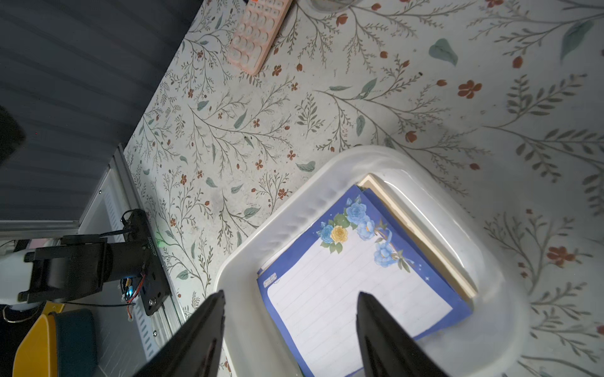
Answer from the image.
<question>To get to the white storage box at [485, 357], must the calculator at [261, 21] move right or left in the picture? Answer in JSON.</question>
<answer>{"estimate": "right"}</answer>
<question>would the gripper's fingertips end up short of the calculator at [261, 21] after going 0.2 metres forward? Answer in JSON.</question>
<answer>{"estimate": true}</answer>
<question>To decrease the distance from the calculator at [261, 21], which vertical direction in the image should the gripper take? Answer in JSON.</question>
<answer>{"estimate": "up"}</answer>
<question>The calculator at [261, 21] is fixed in place. Closer to the camera or farther from it: which way does the white storage box at [485, 357] have to go to reach it? Answer in JSON.</question>
<answer>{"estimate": "farther"}</answer>
<question>To head to the calculator at [261, 21], should the white storage box at [485, 357] move down or up in the image? Answer in JSON.</question>
<answer>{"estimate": "up"}</answer>
